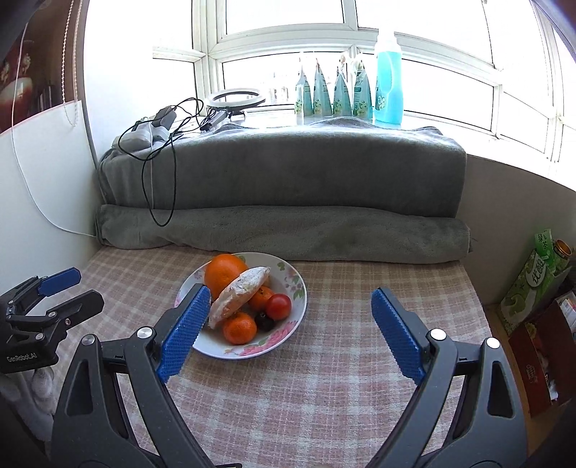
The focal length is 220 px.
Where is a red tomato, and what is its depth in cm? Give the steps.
Location: (279, 306)
Opposite edges: (266, 305), (291, 308)
Size in the image = √((291 - 266)² + (308 - 305)²) = 25 px
Real size ≈ 3.0 cm
Depth = focal length · real size / size in the image = 220 · 3.0 / 25 = 26.4 cm
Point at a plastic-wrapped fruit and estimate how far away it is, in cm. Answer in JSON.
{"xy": [265, 324], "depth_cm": 25.2}
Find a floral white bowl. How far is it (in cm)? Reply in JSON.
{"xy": [284, 280], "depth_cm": 31.1}
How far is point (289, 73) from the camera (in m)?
0.896
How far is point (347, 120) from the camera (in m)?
0.366
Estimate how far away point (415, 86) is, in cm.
82.6
